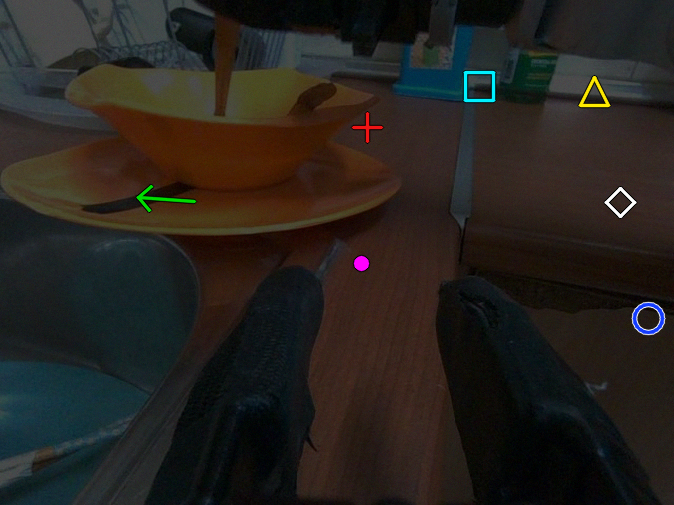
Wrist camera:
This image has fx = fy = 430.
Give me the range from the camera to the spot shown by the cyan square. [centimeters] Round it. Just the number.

70

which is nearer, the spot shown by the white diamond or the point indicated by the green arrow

point indicated by the green arrow

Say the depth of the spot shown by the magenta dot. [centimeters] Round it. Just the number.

23

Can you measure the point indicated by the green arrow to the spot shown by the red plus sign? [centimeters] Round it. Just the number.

28

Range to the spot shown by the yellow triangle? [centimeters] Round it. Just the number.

67

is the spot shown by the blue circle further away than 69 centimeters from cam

No

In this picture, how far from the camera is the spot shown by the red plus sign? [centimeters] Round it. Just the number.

47

